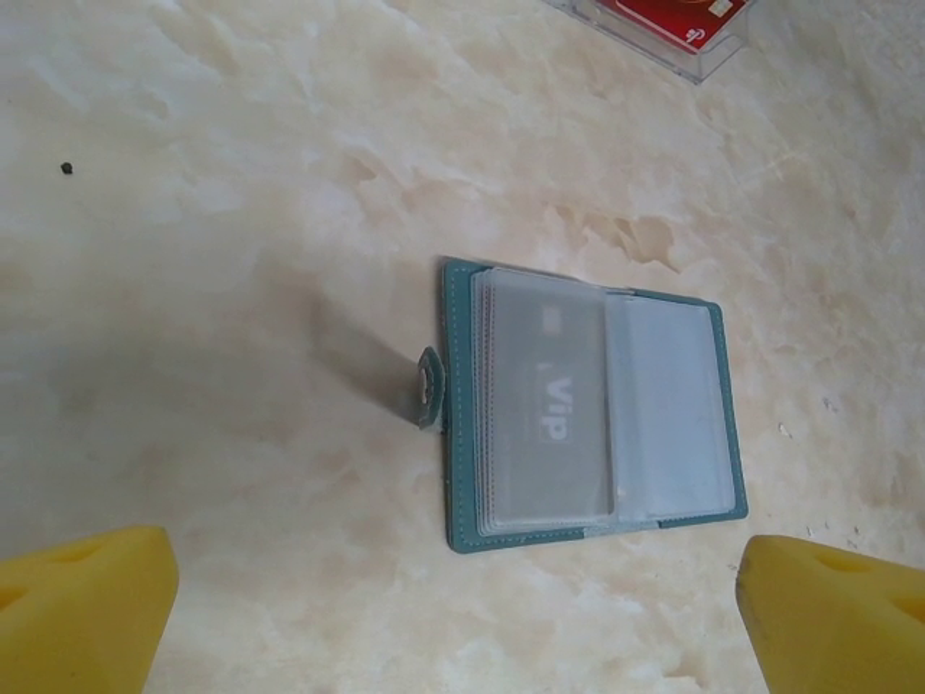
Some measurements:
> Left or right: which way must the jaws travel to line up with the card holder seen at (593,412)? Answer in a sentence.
With respect to the fingers, the card holder seen at (593,412) is located on the right.
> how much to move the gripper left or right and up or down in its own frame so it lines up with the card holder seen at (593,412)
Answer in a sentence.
In the gripper's frame, pointing the fingers straight at the card holder seen at (593,412) calls for a shift of 2.1 inches to the right and 1.9 inches down.
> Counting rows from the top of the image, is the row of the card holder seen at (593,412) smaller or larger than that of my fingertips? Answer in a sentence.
The row number is smaller for the card holder seen at (593,412).
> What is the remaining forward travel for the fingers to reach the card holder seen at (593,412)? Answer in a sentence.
The approach-axis offset between the TCP and the card holder seen at (593,412) is 4.8 inches.
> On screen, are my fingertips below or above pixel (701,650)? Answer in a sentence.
In the picture, the fingertips are above pixel (701,650).
